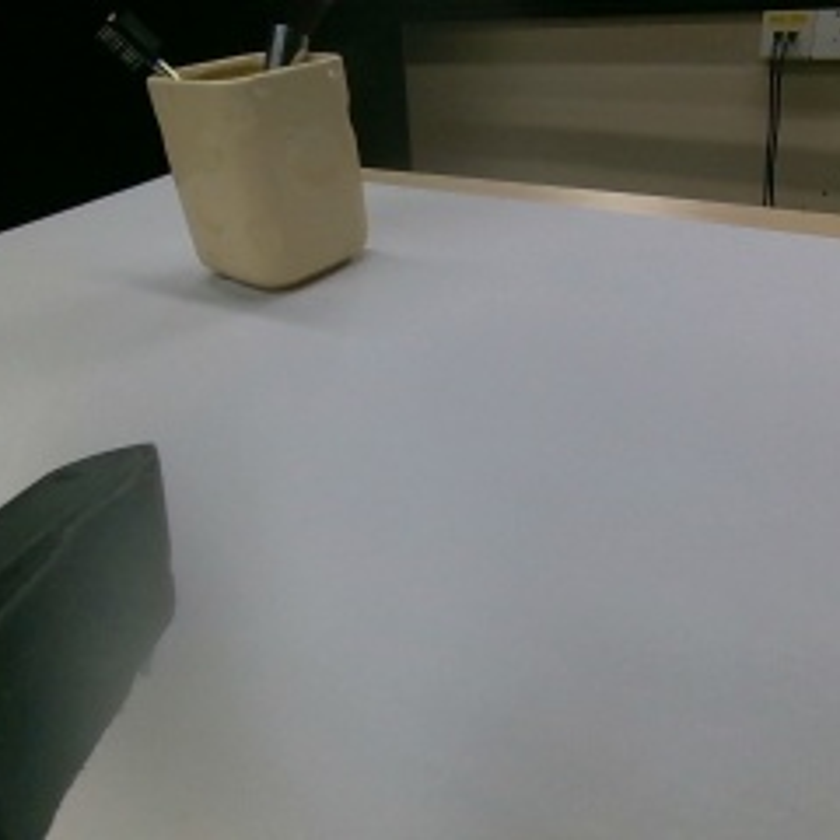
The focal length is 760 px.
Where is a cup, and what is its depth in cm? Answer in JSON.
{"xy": [253, 124], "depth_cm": 36.7}
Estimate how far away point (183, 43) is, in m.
0.971
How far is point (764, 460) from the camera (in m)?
0.252
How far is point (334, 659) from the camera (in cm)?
19.9
